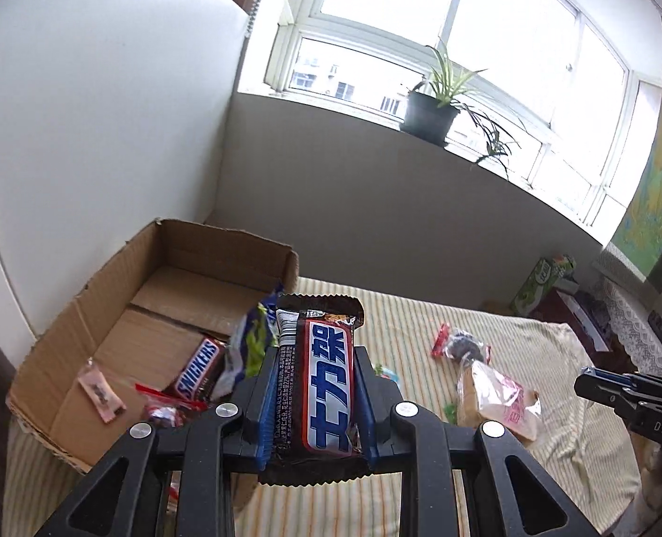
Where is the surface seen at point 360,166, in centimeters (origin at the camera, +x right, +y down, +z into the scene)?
(7.6, -25.7, 69.6)

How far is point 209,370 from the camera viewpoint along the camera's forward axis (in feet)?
0.65

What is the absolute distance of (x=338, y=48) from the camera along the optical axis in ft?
3.64

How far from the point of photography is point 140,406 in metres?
0.17

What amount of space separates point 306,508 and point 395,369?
0.17 meters

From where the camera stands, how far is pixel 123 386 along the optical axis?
17.4 centimetres

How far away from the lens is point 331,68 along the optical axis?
1179mm

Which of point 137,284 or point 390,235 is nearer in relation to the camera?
point 137,284

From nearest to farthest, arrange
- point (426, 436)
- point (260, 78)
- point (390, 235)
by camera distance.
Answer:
1. point (426, 436)
2. point (390, 235)
3. point (260, 78)

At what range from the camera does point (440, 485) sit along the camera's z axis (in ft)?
0.15

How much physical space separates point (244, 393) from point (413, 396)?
0.744ft

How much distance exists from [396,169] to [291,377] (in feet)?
2.29

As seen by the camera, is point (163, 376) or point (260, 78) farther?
point (260, 78)

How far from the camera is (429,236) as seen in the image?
818 mm

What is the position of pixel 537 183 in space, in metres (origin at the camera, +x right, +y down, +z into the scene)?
(1.375, -0.574, 1.502)

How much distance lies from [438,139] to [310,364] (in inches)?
29.81

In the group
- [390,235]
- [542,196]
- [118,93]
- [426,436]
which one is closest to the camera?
[426,436]

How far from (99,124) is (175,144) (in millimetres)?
205

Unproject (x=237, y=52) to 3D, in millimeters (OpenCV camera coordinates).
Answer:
(-200, -485, 488)

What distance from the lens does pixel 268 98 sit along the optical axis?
58.7 centimetres

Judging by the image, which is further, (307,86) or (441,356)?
(307,86)

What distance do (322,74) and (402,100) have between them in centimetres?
42.6

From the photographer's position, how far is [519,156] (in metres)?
1.43
